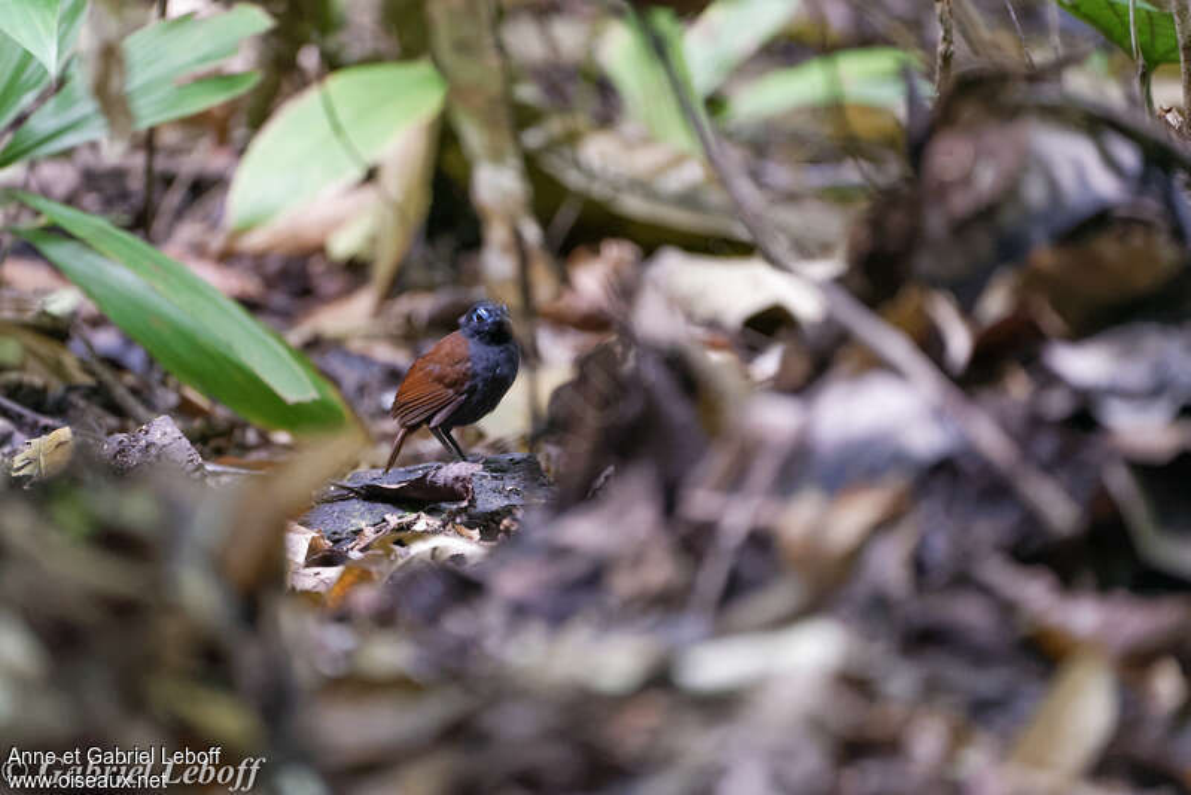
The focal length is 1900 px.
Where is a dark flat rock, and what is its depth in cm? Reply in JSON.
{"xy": [474, 512], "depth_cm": 111.2}
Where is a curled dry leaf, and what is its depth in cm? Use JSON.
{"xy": [423, 486], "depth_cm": 115.2}
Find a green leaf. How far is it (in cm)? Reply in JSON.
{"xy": [186, 322], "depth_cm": 143.1}
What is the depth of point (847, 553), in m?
0.777
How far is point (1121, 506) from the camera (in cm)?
79.3
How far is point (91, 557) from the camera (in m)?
0.747
